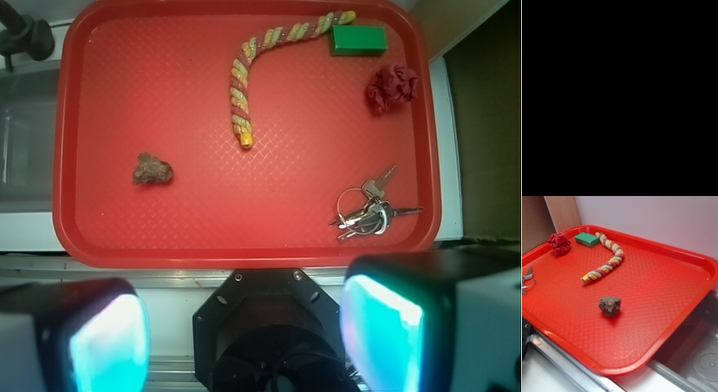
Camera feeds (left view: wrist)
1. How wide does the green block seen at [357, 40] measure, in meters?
I'd estimate 0.033 meters.
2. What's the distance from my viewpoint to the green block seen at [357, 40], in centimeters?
It's roughly 28.9 centimeters from the lens.
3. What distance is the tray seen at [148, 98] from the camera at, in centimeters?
Roughly 29.0 centimeters from the viewpoint.
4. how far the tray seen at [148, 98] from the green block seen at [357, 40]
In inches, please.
Straight line: 9.5 inches.
